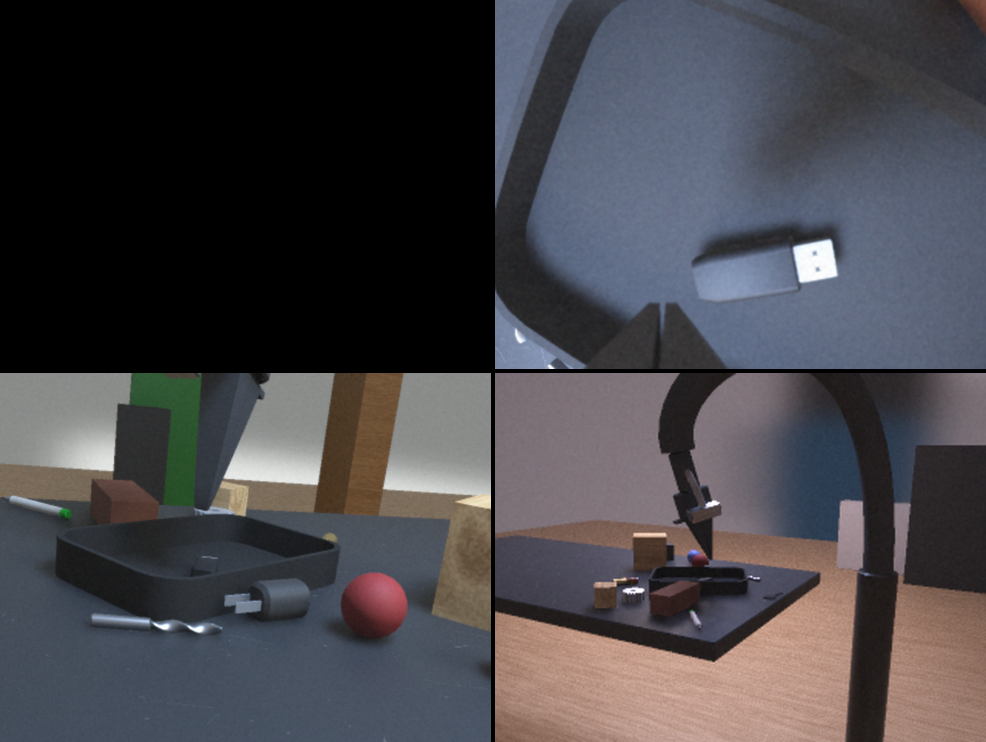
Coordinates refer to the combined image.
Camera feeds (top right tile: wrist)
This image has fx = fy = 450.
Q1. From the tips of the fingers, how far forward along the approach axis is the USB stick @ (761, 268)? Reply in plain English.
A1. The gripper's remaining advance to be level with the USB stick @ (761, 268) is 3.3 centimeters.

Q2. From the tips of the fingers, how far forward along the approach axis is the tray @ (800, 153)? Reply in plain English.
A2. The gripper's remaining advance to be level with the tray @ (800, 153) is 4.1 centimeters.

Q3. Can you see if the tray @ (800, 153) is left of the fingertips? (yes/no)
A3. no

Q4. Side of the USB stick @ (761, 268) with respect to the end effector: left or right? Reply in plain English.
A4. Aligning the TCP with the USB stick @ (761, 268) requires a shift to the right.

